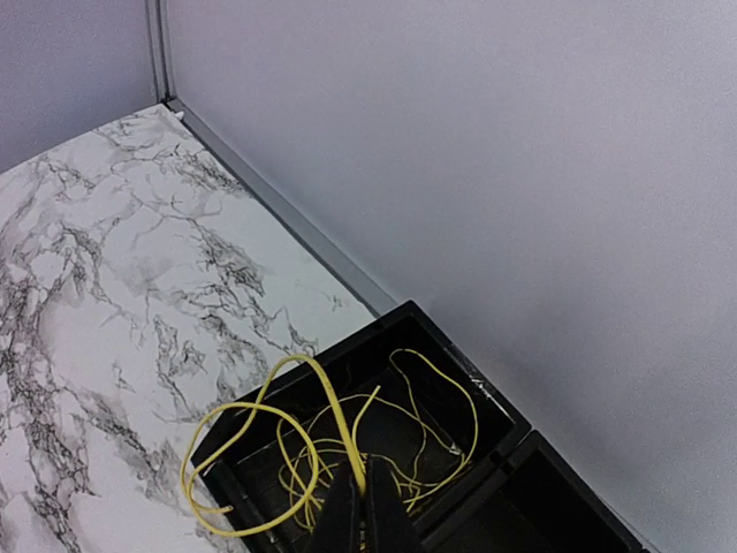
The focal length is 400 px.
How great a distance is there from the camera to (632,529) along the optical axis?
245 millimetres

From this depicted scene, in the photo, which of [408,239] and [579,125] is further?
[408,239]

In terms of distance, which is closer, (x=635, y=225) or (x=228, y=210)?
(x=635, y=225)

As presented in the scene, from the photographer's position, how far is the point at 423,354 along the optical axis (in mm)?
263

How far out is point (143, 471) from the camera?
0.773ft

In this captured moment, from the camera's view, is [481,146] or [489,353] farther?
[489,353]

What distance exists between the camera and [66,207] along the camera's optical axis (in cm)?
39.0

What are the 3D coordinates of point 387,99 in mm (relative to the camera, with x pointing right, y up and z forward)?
(20, 123, 264)

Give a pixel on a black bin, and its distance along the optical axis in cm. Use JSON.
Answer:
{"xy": [489, 398], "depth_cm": 23.0}

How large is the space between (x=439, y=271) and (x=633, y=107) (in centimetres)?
19.2

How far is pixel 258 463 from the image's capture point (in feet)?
0.829

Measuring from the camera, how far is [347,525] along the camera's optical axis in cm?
6.4

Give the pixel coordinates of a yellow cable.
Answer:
(288, 461)

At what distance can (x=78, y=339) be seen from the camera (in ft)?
0.956

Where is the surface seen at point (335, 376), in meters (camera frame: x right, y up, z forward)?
(-0.015, -0.066, 0.252)

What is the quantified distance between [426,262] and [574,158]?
153 mm

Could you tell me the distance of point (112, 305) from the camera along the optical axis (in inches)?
12.59

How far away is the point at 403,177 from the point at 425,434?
0.632 feet

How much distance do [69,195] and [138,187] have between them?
0.100 m
